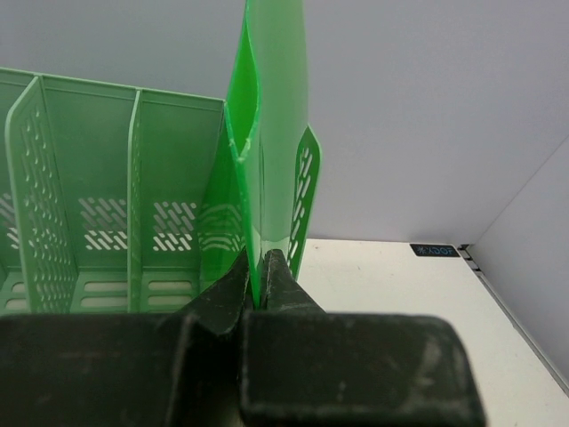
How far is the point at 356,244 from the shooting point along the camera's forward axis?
2.151 ft

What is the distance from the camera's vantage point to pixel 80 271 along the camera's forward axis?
415mm

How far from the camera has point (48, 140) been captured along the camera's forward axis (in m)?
0.302

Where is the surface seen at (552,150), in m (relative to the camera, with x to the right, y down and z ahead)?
(0.487, -0.117, 0.611)

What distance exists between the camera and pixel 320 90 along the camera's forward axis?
1.478ft

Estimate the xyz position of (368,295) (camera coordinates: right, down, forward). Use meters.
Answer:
(0.147, 0.128, 0.565)

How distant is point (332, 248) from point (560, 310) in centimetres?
40.1

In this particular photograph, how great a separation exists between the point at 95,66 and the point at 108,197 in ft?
0.487

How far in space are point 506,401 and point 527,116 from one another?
0.430m

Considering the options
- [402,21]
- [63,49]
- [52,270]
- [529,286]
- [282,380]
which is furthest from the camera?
[529,286]

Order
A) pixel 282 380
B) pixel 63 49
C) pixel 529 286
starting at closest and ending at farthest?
1. pixel 282 380
2. pixel 63 49
3. pixel 529 286

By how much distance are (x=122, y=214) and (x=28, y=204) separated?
0.108 metres

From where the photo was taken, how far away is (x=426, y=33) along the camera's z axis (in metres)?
0.426

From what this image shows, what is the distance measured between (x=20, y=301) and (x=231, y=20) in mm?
378

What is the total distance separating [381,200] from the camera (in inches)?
24.16

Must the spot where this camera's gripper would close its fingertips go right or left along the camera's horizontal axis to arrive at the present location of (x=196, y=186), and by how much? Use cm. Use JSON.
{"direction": "left", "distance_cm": 8.0}

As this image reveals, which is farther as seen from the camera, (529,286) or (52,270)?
(529,286)

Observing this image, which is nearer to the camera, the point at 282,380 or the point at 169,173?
the point at 282,380

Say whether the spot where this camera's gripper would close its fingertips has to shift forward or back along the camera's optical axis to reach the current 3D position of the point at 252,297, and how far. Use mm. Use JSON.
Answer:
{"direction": "back", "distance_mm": 56}

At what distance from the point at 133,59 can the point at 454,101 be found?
0.433 m

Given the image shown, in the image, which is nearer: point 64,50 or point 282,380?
point 282,380

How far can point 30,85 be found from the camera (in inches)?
10.44

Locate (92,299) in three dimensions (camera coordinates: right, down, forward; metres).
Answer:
(-0.213, 0.095, 0.400)

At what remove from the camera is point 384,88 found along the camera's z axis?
467 mm

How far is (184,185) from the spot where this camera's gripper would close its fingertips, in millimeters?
242

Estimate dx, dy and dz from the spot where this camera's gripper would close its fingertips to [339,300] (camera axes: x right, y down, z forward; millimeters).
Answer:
(101, 113, 394)

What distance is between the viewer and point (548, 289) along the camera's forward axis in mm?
611
